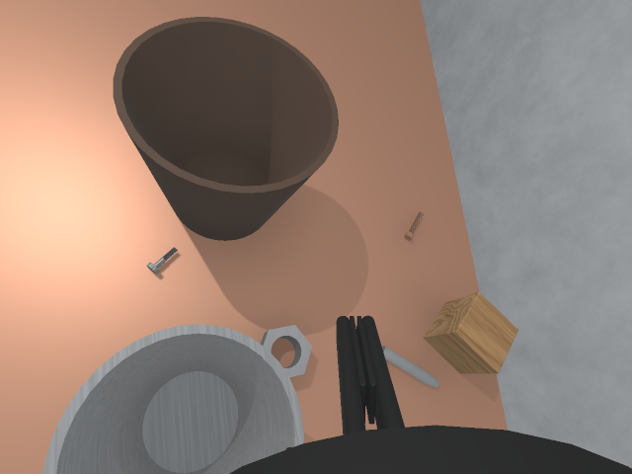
closest between point <92, 434> and the nut @ <297, 345> = point <92, 434>
point <6, 139> depth (from camera) = 18.6 centimeters
the cup @ <224, 119> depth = 19.9 centimeters
sensor-to-block @ <471, 335> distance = 19.4 centimeters
farther from camera (point <433, 197> vs the bolt @ <161, 261>) = point <433, 197>
sensor-to-point <594, 274> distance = 47.0 centimeters
closer one (point <142, 298>, point <441, 375>) = point <142, 298>
